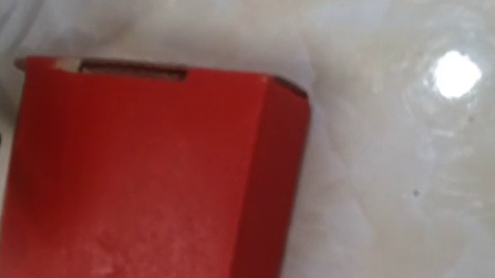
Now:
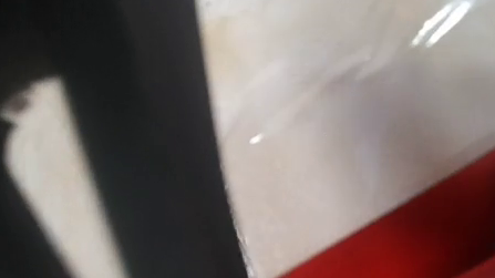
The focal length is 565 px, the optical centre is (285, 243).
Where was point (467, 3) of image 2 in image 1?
out of view
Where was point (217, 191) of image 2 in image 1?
moved
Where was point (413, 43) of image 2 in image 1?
out of view
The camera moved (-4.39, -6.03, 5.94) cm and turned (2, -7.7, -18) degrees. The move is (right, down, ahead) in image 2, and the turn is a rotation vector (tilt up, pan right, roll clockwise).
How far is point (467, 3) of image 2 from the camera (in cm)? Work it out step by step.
Match in image 1: out of view, so can't triangulate
Depth by eye ≈ 12.1 cm
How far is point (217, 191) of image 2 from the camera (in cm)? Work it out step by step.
Match in image 1: it moved, so can't triangulate
Depth by eye ≈ 4.8 cm
